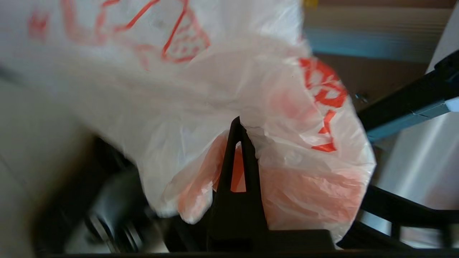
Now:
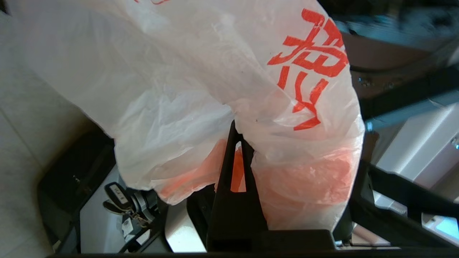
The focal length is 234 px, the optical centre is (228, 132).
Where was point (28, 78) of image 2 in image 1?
[24, 122]
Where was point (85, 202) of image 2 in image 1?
[70, 238]
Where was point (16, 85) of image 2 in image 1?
[13, 129]
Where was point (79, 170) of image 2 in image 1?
[67, 205]
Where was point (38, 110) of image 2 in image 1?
[34, 151]
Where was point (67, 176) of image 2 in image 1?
[56, 212]
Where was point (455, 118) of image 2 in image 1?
[449, 125]
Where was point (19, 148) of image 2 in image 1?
[15, 188]
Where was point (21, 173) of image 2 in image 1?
[17, 214]
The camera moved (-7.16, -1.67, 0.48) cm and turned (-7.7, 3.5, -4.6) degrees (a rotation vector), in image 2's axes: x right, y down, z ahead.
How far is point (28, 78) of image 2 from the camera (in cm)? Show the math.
Match in image 1: (24, 122)
Lens distortion: small
With the camera's turn undone = (24, 122) rotated by (7.7, -3.5, 4.6) degrees = (-4, 70)
Parallax in x = -4 − 28 = -32 px
Pixels from centre = -4 − 228 = -232 px
Depth = (focal length × move right − pixels from centre × move ahead) / parallax = (234 × (-7.16) − (-232) × 0.48) / (-32) = (-1675.44 − (-111.36)) / (-32) = -1564.08 / (-32) = 48.9 cm
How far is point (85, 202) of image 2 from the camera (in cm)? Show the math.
Match in image 1: (70, 238)
Lens distortion: small
With the camera's turn undone = (70, 238) rotated by (7.7, -3.5, 4.6) degrees = (50, 193)
Parallax in x = 50 − 85 = -35 px
Pixels from centre = 50 − 228 = -178 px
Depth = (focal length × move right − pixels from centre × move ahead) / parallax = (234 × (-7.16) − (-178) × 0.48) / (-35) = (-1675.44 − (-85.44)) / (-35) = -1590 / (-35) = 45.4 cm
